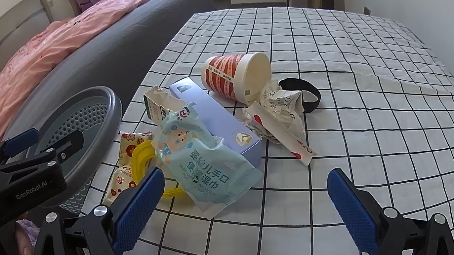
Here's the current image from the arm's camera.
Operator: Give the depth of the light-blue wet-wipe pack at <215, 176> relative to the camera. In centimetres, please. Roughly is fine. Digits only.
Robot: 16
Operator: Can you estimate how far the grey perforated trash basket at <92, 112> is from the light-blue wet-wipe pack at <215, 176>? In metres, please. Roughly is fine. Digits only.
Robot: 0.38
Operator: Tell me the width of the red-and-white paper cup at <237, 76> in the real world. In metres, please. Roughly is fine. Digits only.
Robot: 0.06
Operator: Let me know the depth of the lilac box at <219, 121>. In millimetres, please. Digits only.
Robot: 205
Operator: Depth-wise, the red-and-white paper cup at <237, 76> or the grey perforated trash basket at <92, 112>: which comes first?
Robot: red-and-white paper cup
